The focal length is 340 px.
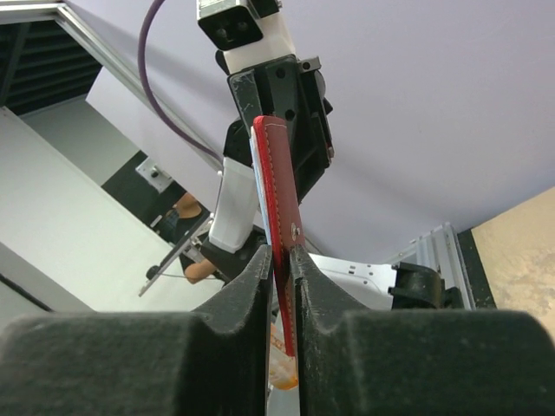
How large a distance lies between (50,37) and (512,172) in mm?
3209

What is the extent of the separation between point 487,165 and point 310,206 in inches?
15.20

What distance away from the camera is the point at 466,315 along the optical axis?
34mm

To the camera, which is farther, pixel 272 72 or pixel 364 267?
pixel 364 267

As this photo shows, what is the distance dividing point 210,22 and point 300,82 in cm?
8.2

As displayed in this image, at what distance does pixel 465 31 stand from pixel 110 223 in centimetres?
290.8

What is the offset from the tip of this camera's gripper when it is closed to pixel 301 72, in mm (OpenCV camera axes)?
(16, -130, 126)

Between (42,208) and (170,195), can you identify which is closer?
(170,195)

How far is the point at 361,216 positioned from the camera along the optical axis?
815mm

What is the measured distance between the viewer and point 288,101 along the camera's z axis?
26.8 cm

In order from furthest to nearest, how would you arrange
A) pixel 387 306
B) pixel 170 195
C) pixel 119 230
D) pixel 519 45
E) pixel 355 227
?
pixel 119 230, pixel 170 195, pixel 355 227, pixel 519 45, pixel 387 306

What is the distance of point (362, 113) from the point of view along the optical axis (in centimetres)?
68.1

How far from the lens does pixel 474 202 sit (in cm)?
71.6

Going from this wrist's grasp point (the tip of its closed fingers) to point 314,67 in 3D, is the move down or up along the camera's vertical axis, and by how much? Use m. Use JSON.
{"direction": "up", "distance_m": 0.134}

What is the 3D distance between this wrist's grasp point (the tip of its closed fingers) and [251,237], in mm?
424

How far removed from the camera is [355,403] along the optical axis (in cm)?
3.4

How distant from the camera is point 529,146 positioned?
62.7 cm

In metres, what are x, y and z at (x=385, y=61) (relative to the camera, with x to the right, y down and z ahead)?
(0.186, -0.276, 0.616)

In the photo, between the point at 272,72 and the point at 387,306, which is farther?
the point at 387,306

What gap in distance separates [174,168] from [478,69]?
2.874ft

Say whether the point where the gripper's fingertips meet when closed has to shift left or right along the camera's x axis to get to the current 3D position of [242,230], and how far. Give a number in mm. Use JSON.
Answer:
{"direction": "left", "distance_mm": 61}

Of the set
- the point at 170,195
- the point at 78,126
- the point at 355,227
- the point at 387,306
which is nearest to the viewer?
the point at 387,306

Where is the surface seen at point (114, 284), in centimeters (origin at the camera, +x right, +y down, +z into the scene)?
(-130.9, 55.8, 261.4)

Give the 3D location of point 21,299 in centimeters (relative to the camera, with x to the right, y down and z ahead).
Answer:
(-190.0, 63.0, 243.6)

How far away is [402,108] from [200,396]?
69.7 centimetres

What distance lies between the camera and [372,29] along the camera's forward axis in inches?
23.39

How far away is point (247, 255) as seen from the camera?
1.815 ft
